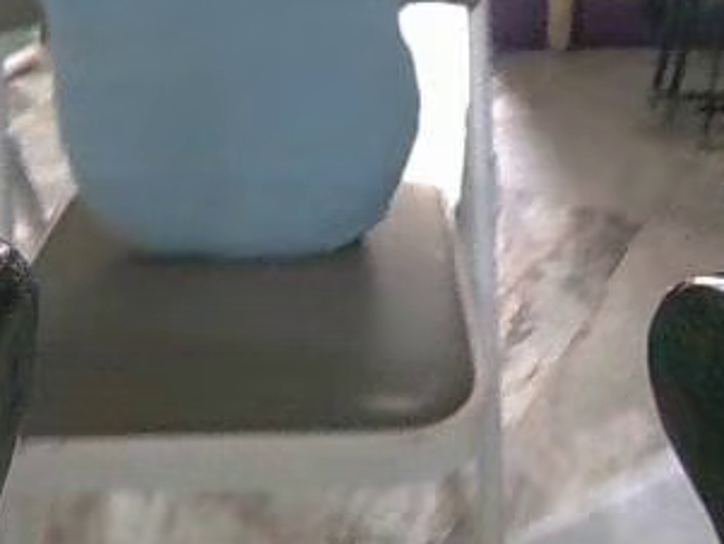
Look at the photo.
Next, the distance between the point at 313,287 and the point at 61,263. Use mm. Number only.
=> 218
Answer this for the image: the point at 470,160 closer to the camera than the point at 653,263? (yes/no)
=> yes
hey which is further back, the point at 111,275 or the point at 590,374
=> point at 590,374
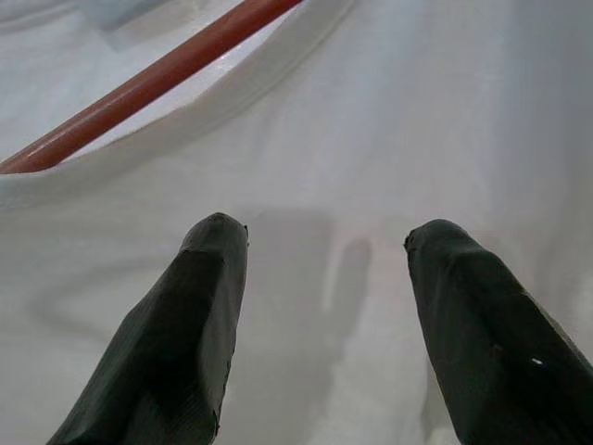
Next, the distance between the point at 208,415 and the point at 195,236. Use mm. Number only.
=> 36
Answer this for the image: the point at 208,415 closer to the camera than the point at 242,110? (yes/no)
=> yes
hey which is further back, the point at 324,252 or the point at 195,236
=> point at 324,252
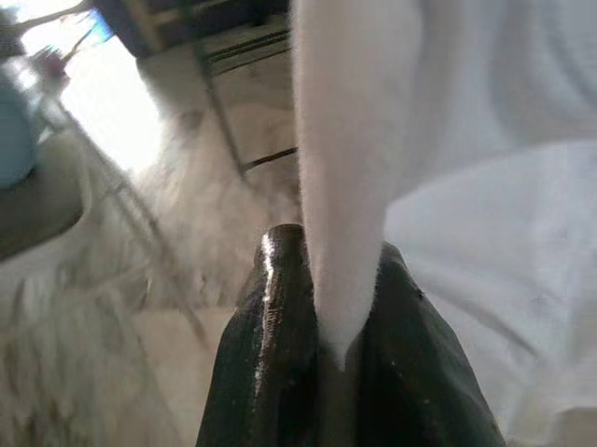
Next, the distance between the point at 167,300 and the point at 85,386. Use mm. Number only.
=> 252
